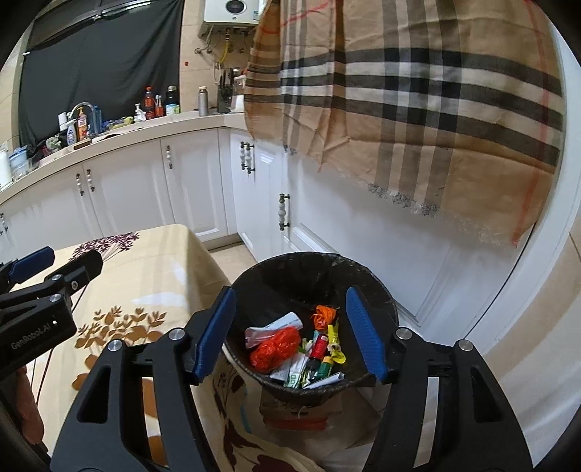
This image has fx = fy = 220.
The depth of the point at (177, 106) is 1244 millimetres.
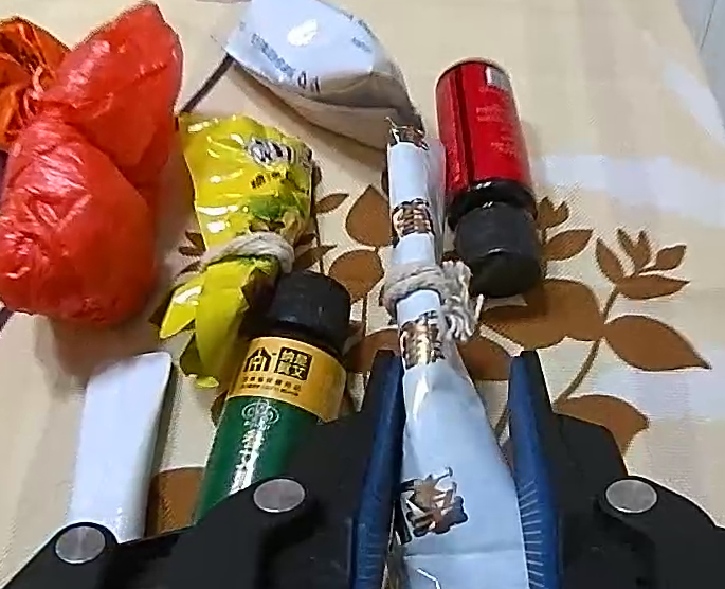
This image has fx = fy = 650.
The depth of the point at (719, 540) is 66 millimetres.
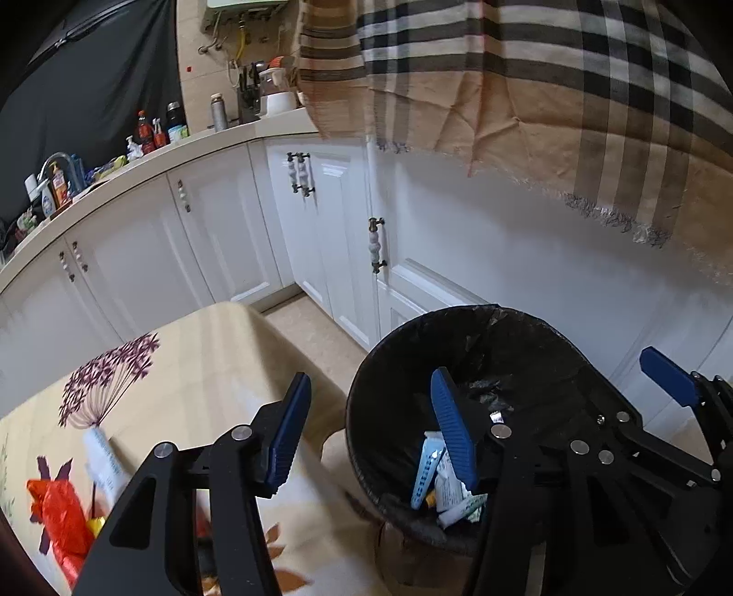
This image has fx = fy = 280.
The depth of the point at (571, 418) is 234 millimetres.
